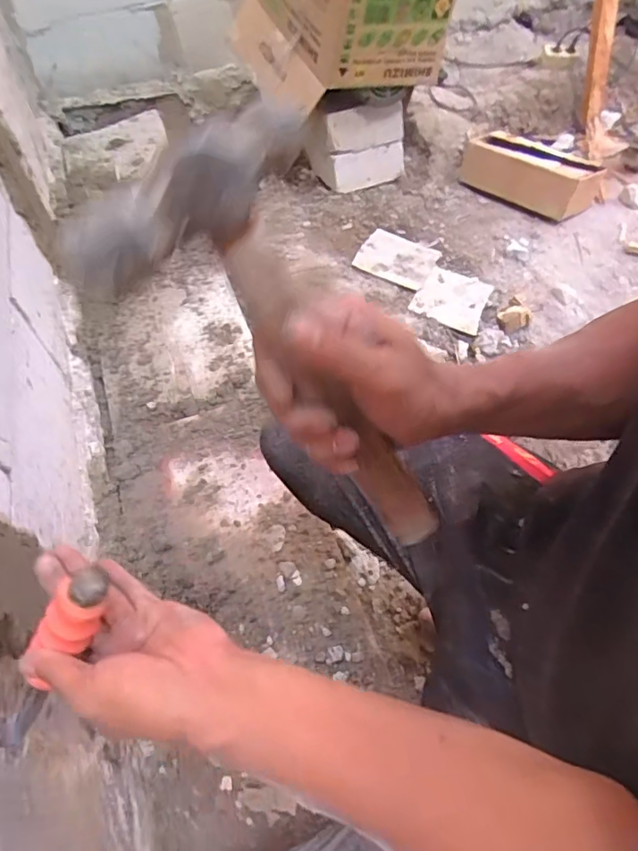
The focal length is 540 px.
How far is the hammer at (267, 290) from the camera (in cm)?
29.6
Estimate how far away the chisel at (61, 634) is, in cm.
37.5
